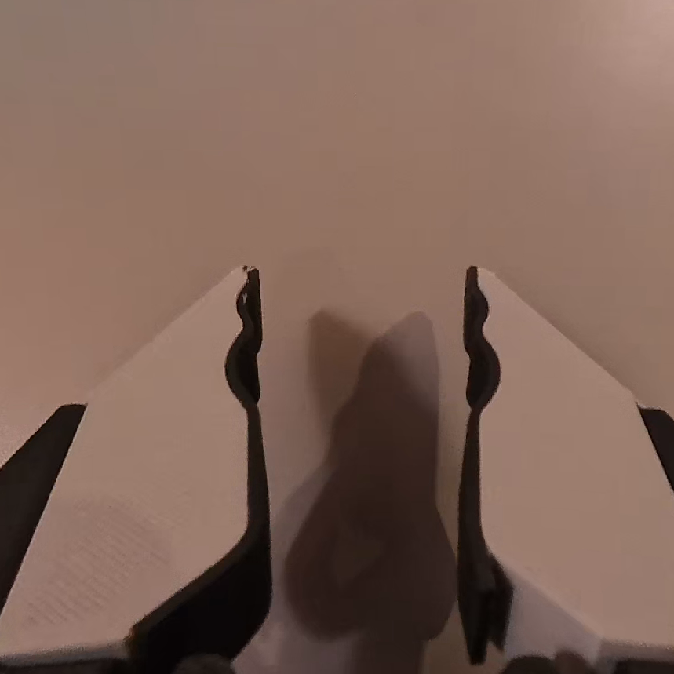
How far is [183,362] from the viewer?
0.338 ft

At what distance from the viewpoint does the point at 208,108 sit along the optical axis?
7.96 inches

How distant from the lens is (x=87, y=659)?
63 mm

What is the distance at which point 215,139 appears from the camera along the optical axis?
19.8cm

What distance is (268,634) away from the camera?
14.6 cm

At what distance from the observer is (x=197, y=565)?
70 mm

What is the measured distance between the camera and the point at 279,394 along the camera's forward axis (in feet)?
0.547

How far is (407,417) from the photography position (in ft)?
0.538

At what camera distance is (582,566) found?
0.069 metres
